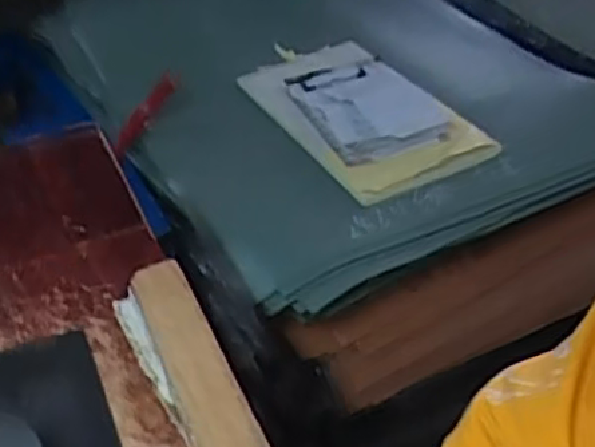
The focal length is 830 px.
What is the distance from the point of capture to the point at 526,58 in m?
1.317

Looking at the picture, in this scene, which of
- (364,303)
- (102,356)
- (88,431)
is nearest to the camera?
(88,431)

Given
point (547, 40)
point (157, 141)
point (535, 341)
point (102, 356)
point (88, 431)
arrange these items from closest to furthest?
point (88, 431) < point (102, 356) < point (535, 341) < point (157, 141) < point (547, 40)

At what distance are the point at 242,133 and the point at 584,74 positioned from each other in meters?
0.537

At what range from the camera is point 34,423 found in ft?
1.544

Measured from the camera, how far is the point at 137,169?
119.2 centimetres

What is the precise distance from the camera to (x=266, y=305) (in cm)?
91.6

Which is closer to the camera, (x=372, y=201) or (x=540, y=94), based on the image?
(x=372, y=201)

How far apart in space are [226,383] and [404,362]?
0.519 meters

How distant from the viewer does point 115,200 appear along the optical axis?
653mm

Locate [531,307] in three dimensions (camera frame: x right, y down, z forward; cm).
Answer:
(28.4, 10.1, 103.5)

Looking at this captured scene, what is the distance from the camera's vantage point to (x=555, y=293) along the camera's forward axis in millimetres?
1047

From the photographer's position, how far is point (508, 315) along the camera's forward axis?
1.023 meters

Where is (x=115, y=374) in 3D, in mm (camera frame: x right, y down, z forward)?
(-114, 94, 523)

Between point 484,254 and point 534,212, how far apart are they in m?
0.091

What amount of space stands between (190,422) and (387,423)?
0.585 m

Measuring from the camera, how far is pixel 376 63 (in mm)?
1269

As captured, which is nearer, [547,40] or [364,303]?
[364,303]

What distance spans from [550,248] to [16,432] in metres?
0.754

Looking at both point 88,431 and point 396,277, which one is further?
point 396,277

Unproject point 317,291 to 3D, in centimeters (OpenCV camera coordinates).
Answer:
(2.2, 7.4, 92.6)

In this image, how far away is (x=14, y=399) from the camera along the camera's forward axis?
48.9cm

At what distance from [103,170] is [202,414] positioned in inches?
10.76
